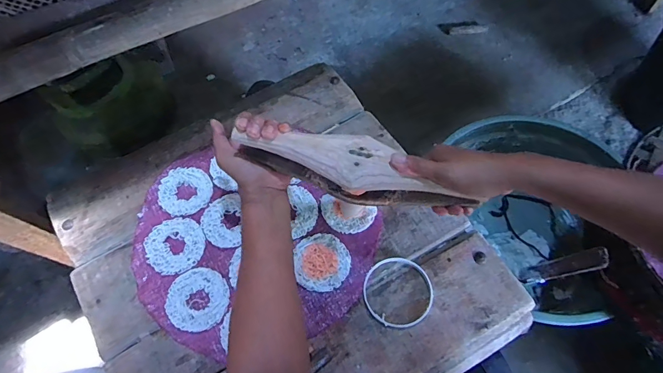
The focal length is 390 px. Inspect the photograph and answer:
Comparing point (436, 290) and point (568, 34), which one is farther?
point (568, 34)

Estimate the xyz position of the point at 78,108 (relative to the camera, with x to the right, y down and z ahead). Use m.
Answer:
(-0.527, -0.162, 0.808)

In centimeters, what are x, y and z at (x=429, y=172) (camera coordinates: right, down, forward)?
(10.3, -1.5, 40.6)

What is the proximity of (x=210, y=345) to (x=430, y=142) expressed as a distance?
69.2cm

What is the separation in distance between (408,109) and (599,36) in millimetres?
629

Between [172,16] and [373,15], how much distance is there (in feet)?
2.282

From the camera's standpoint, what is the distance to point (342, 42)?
1168 mm

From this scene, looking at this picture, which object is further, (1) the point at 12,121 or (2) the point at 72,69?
(1) the point at 12,121

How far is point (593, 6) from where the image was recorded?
116.6cm

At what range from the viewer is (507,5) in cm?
119.8

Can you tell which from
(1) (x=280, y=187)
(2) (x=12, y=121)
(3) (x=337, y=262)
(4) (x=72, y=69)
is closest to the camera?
(1) (x=280, y=187)

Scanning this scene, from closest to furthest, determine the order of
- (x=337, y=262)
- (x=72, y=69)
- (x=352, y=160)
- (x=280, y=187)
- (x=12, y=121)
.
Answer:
1. (x=352, y=160)
2. (x=280, y=187)
3. (x=337, y=262)
4. (x=72, y=69)
5. (x=12, y=121)

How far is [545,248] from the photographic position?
2.628 feet

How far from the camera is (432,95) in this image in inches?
40.85

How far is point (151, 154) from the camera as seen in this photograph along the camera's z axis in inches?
24.77

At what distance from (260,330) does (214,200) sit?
0.256 meters

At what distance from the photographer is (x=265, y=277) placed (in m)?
0.418

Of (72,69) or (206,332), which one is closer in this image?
(206,332)

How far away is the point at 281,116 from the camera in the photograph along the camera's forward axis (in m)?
0.654

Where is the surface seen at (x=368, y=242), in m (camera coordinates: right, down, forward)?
(0.052, 0.079, 0.549)

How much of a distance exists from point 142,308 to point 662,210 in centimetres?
58.9

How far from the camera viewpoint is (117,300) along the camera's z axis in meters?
0.529

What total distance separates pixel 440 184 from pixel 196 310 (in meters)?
0.351
